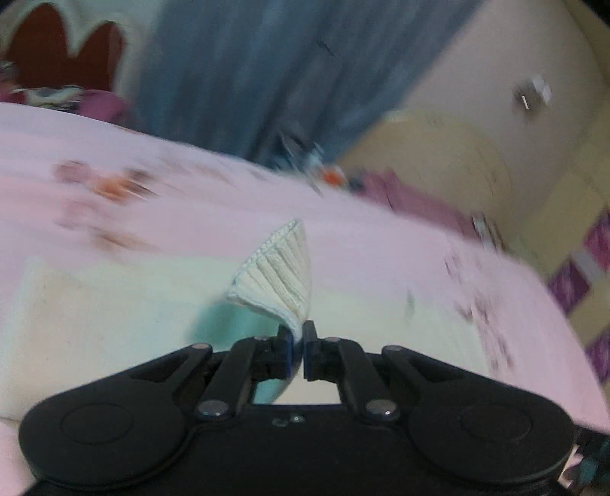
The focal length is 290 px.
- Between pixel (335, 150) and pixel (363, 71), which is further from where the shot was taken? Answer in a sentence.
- That would be pixel (335, 150).
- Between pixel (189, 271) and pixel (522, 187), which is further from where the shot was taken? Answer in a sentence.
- That would be pixel (522, 187).
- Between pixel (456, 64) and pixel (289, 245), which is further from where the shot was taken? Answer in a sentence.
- That would be pixel (456, 64).
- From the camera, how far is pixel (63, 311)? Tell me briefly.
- 15.4 centimetres from the camera.
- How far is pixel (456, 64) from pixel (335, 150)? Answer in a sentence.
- They're about 93.7 centimetres apart.
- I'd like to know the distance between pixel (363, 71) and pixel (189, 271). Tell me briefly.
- Roughly 140.2 centimetres in a straight line.
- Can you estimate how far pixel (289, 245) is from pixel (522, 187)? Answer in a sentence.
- They're about 256.1 centimetres apart.
